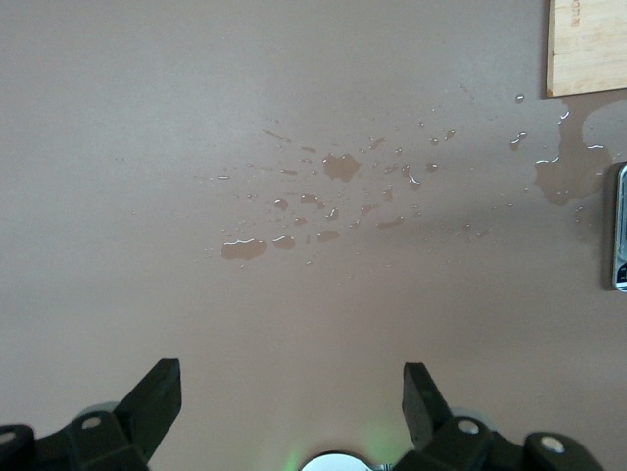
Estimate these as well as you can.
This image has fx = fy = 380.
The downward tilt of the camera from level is 75°.
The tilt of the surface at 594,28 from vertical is 89°.
